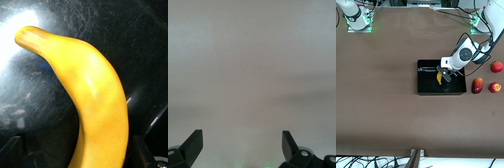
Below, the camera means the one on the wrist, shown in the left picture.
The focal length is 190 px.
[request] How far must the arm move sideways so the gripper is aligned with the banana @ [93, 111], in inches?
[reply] 0.5in right.
